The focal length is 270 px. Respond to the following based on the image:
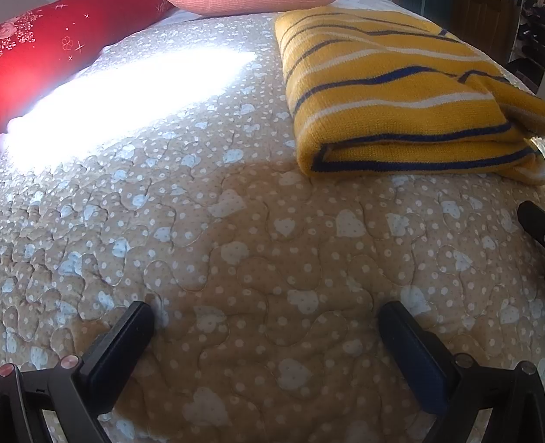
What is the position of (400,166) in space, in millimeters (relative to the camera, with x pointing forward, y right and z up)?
(128, 68, 29)

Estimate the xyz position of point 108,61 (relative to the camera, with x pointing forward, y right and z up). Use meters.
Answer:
(0.362, -0.303, 0.301)

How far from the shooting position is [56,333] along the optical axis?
0.297 ft

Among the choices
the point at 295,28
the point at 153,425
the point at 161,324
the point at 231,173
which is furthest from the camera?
the point at 295,28

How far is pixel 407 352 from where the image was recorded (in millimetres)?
75

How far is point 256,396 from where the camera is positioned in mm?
82

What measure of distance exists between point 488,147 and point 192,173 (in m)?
0.183

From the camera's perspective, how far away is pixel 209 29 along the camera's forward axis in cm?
38.3

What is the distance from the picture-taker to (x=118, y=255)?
11.8cm

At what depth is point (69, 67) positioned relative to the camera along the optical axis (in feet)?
1.154

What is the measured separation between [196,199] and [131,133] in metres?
0.109

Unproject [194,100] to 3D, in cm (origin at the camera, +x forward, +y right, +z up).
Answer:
(20.8, -6.7, 10.6)

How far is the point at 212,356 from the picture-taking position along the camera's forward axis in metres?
0.091

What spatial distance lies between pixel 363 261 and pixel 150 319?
0.093m

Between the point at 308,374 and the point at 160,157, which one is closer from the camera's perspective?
the point at 308,374

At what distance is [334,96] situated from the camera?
4.82 inches

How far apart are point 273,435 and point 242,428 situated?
0.012 m

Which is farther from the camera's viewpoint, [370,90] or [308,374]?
[370,90]

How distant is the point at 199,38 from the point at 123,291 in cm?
43.2

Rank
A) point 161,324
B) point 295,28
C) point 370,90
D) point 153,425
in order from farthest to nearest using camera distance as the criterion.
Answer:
point 295,28, point 370,90, point 161,324, point 153,425

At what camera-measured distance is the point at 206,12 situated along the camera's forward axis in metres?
0.459

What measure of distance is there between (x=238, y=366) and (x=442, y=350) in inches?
2.84

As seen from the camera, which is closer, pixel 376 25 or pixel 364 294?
pixel 364 294
